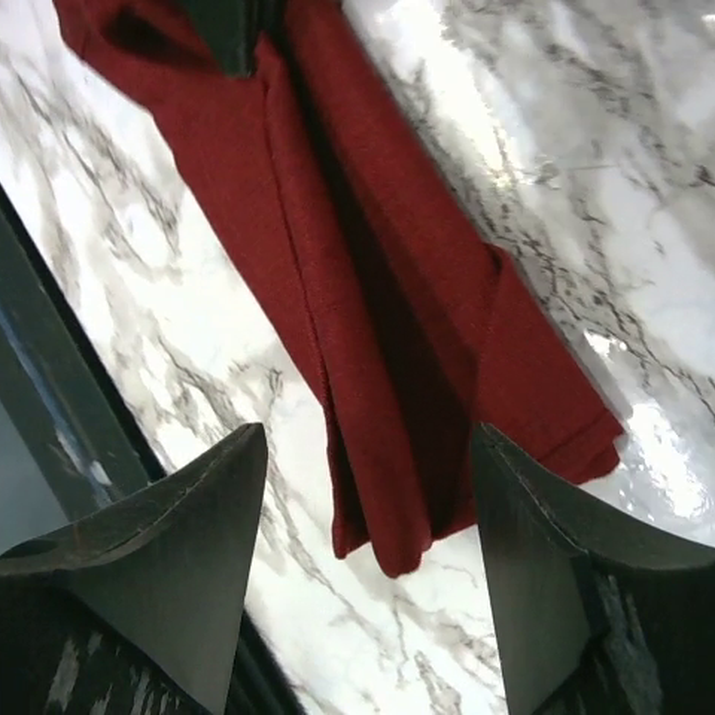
**Question:** Gripper aimed at the cloth seen at x=410, y=326, within 1.3 cm? Return JSON.
**Answer:** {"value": false}

**Question:** The cloth seen at x=410, y=326: how far in front of the fingers, along the direction the hand points in centimetres? Return JSON.
**Answer:** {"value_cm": 5.9}

